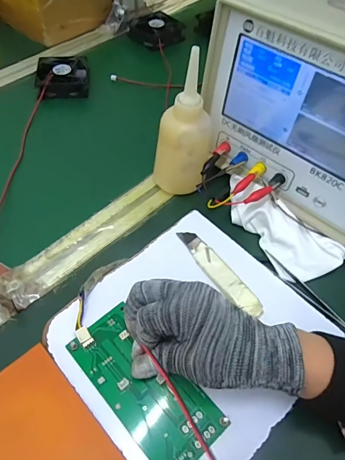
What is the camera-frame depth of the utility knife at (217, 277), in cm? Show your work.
Edge pixels: (180, 232), (259, 317)
Real span parallel to the image plane: about 11.5 cm
Span in pixels = sqrt((259 - 180)^2 + (317 - 232)^2) = 116 px
Focal length: about 370 px
Distance = focal length * real span / span in pixels = 370 * 11.5 / 116 = 36.7 cm
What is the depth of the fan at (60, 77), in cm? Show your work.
Edge pixels: (35, 77), (89, 77)
Real span parallel to the image plane: about 8.6 cm
Span in pixels = 89 - 35 = 54 px
Distance = focal length * real span / span in pixels = 370 * 8.6 / 54 = 58.9 cm
